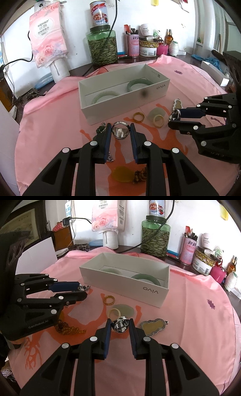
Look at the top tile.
Estimate the camera's range to pixel (179, 117).
13 cm
Which is closer to the camera if you compare pixel (147, 131) and pixel (137, 100)?
pixel (147, 131)
Pixel (136, 79) vs pixel (184, 127): is the first one farther from the camera?
yes
Straight-line distance, pixel (184, 127) to pixel (74, 77)?
29 cm
